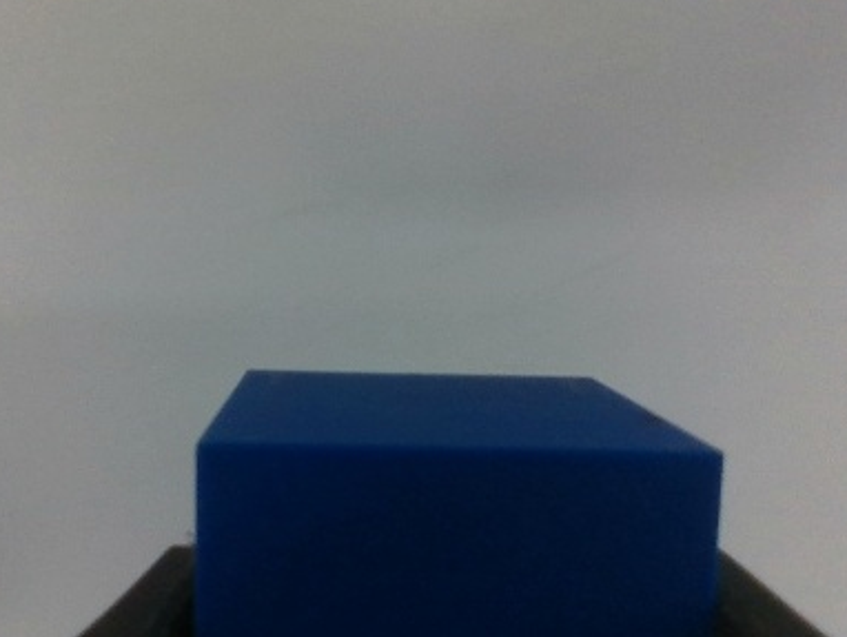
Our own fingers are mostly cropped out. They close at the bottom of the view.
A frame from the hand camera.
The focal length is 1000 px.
Q: If the jaws kept going straight ahead, would they pass within 0.8 inches of the blue block at column 457, row 569? Yes or no?
A: yes
